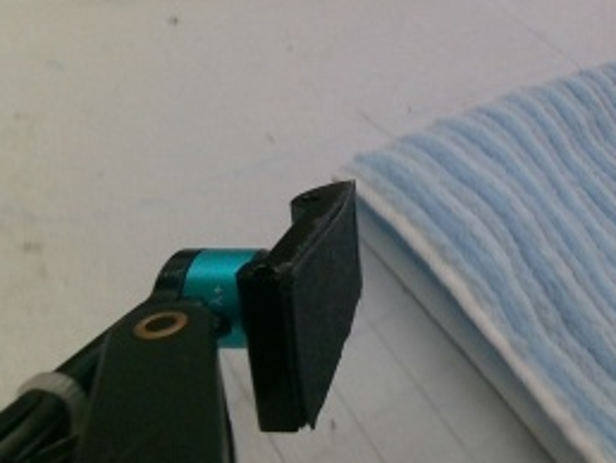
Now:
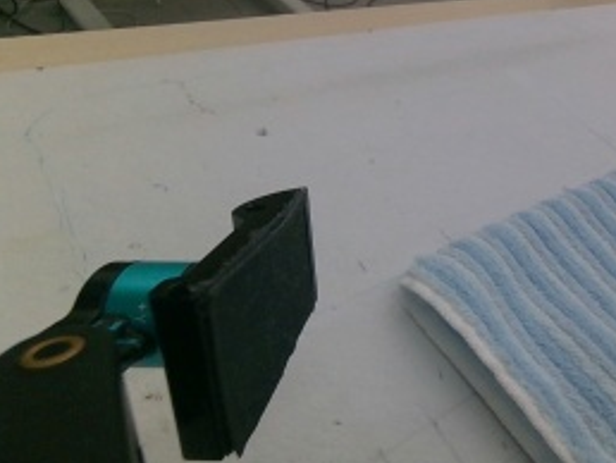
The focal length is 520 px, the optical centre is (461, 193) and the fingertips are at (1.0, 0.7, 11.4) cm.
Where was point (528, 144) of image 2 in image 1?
[464, 40]
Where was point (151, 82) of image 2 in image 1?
out of view
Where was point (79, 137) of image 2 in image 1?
out of view
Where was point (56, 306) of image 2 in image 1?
out of view
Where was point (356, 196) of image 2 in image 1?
[271, 79]
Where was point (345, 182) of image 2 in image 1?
[259, 66]
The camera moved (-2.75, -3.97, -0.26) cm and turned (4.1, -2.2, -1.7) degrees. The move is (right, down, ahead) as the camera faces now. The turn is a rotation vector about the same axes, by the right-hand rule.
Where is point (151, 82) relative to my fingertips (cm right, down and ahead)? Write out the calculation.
Same point in image 1: out of view, so can't triangulate
Depth by eye ≈ 28.3 cm
Right of the camera = (x − centre x) × depth / focal length = (151 − 461) × 28.3 / 520 = -16.9 cm
Down from the camera = (y − centre y) × depth / focal length = (82 − 193) × 28.3 / 520 = -6.0 cm
Offset = (right, down, depth) − fingertips = (-16.9, -6.0, 28.3) − (1.0, 0.7, 11.4) = (-17.9, -6.7, 16.9) cm
Between the fingers? no
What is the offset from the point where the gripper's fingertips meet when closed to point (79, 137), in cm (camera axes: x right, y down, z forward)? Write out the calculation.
Same point in image 1: out of view, so can't triangulate
Depth by eye ≈ 24.1 cm
Right of the camera ≈ -17.9 cm
Down from the camera ≈ -2.6 cm
Offset = (right, down, depth) − fingertips = (-17.9, -2.6, 24.1) − (1.0, 0.7, 11.4) = (-18.9, -3.3, 12.7) cm
Between the fingers? no
